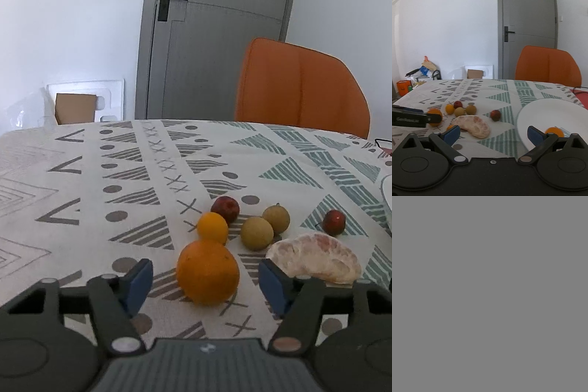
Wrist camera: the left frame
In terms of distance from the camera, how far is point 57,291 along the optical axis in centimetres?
8.3

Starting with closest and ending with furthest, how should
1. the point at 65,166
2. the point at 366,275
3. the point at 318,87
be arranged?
the point at 366,275 < the point at 65,166 < the point at 318,87

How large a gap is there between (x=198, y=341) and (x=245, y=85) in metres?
0.626

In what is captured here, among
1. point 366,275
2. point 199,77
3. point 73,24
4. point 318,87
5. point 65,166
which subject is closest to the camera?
point 366,275

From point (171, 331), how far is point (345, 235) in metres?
0.189

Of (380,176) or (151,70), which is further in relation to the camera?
(151,70)

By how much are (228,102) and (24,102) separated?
1202 mm

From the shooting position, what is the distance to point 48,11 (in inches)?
42.08

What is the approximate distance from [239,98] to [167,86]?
101.6 centimetres

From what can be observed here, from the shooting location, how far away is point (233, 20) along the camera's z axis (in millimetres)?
1350

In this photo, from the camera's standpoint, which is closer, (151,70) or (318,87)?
(318,87)

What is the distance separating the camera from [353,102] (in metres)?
0.709

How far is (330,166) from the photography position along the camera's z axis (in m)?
0.354

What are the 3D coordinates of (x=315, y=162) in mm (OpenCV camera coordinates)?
(165, -48, 355)

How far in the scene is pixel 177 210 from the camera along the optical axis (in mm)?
233

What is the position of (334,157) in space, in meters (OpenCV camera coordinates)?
(0.212, -0.060, 0.384)

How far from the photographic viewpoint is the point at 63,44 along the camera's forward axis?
1.212 m

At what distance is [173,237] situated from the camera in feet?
0.701

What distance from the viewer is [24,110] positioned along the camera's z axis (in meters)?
1.192

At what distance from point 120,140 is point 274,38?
61.09 inches

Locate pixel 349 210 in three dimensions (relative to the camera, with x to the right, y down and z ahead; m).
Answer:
(0.172, 0.016, 0.273)

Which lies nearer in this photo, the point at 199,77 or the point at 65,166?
the point at 65,166

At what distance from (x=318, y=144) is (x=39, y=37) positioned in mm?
1502
